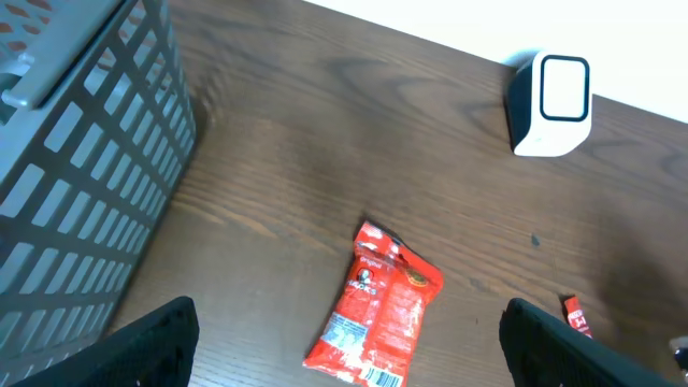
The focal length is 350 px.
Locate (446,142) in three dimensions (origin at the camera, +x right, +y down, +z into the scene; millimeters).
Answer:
(140, -72, 489)

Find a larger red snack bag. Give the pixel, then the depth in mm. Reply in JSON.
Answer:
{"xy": [378, 317], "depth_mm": 369}

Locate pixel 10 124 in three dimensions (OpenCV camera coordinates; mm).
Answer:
(-146, -30, 150)

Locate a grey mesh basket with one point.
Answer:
[75, 162]

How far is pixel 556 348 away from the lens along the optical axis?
0.233 feet

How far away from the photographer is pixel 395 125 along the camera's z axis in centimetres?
48.3

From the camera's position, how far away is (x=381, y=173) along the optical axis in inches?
18.05

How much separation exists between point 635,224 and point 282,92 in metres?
0.535

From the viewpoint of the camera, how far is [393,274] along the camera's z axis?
0.383 meters

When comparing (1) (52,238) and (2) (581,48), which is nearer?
(1) (52,238)

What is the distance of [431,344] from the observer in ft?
1.325

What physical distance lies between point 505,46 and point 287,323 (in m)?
0.491

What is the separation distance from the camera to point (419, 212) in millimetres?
451

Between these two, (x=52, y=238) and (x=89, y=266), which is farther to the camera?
(x=89, y=266)

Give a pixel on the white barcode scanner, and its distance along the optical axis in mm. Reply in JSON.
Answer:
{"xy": [550, 102], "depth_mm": 446}

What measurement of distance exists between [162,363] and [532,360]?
0.283 ft

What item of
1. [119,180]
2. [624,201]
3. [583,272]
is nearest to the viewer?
[119,180]

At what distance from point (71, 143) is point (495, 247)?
1.454ft

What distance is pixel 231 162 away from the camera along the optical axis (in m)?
0.431

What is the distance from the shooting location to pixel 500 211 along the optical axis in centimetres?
46.9
